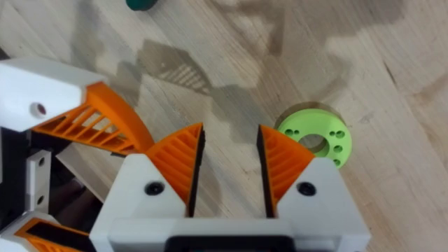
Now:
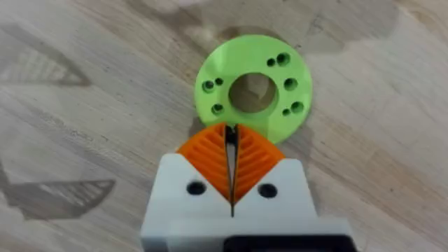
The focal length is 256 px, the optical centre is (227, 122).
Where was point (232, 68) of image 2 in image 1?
[307, 127]
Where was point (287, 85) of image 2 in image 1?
[335, 148]
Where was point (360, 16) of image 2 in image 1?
[395, 123]
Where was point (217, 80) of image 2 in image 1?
[295, 131]
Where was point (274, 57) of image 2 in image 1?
[335, 131]
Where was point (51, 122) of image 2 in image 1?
[177, 112]
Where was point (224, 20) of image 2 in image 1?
[313, 96]
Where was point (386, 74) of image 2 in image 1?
[396, 161]
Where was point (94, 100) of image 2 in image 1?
[211, 110]
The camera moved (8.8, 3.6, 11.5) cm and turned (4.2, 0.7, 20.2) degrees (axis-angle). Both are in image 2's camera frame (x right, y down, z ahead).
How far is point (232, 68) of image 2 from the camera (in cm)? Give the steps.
Same point in image 1: (307, 127)
Lens distortion: small
With the camera's turn undone = (307, 127) rotated by (-4.2, -0.7, -20.2) degrees = (304, 118)
Parallax in x = 304 - 232 = 72 px
Pixels from centre = 304 - 227 = 77 px
Depth = (focal length * move right - pixels from centre * move ahead) / parallax = (256 * 8.8 - 77 * 11.5) / 72 = (2252.8 - 885.5) / 72 = 1367.3 / 72 = 19.0 cm
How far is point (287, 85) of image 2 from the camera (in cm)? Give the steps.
Same point in image 1: (335, 148)
Lens distortion: small
With the camera's turn undone = (335, 148) rotated by (-4.2, -0.7, -20.2) degrees = (337, 128)
Parallax in x = 337 - 287 = 50 px
Pixels from centre = 337 - 227 = 110 px
Depth = (focal length * move right - pixels from centre * move ahead) / parallax = (256 * 8.8 - 110 * 11.5) / 50 = (2252.8 - 1265) / 50 = 987.8 / 50 = 19.8 cm
